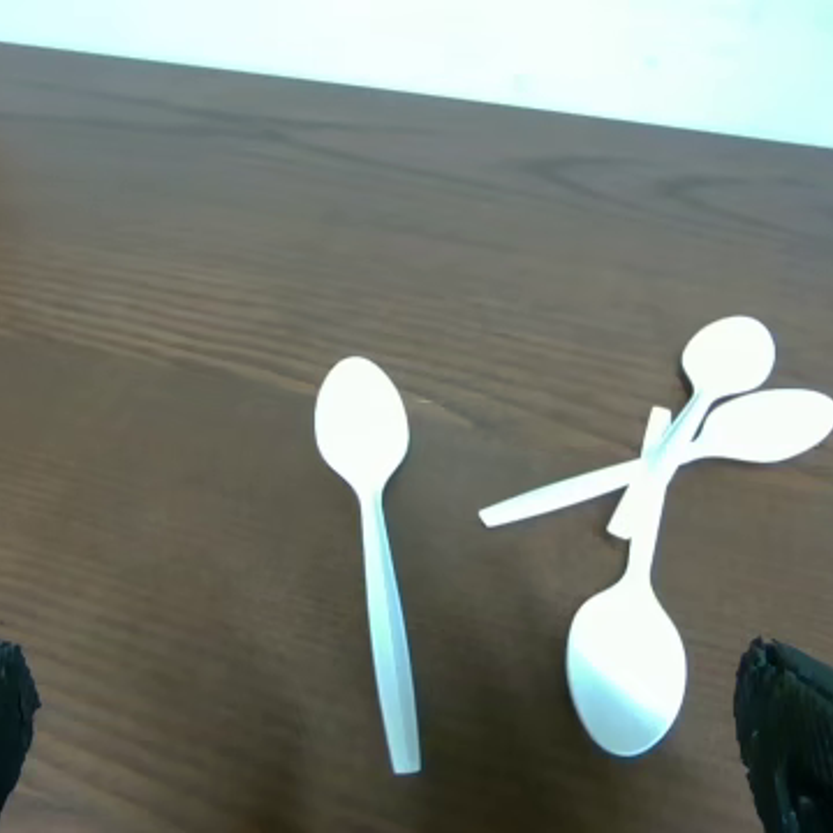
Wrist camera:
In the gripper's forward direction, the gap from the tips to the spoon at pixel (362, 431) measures 200 mm.
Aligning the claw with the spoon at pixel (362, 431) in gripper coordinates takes 5 mm to the left and 66 mm down.
